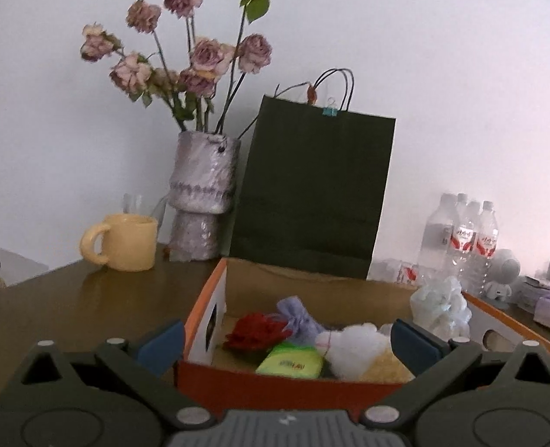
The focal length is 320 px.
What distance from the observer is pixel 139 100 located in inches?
27.76

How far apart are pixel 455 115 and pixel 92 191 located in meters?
0.91

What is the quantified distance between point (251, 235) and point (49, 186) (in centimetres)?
64.8

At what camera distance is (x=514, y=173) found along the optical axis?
2.039ft

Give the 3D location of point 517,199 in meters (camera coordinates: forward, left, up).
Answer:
(0.627, -0.591, 0.067)

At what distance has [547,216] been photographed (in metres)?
0.62

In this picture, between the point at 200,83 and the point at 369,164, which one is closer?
the point at 200,83

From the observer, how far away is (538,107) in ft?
1.94

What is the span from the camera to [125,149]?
2.374 feet

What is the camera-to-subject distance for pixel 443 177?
64.8 cm

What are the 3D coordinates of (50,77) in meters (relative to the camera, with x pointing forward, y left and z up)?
(0.730, 0.685, 0.454)

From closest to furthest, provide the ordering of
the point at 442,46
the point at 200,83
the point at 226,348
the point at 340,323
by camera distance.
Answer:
the point at 226,348
the point at 340,323
the point at 200,83
the point at 442,46

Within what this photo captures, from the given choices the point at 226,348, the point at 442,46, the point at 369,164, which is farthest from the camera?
the point at 442,46

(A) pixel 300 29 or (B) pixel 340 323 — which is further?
(A) pixel 300 29

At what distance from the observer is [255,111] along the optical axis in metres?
0.68

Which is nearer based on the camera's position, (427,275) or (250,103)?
(427,275)

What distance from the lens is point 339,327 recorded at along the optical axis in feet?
1.27

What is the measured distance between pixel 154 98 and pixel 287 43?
0.34 metres

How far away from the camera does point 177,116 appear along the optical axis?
0.56m

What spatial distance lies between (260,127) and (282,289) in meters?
0.32

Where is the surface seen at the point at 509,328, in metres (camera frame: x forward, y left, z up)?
(0.281, -0.266, -0.116)

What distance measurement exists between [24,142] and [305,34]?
872 millimetres

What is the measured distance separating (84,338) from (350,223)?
0.46 meters
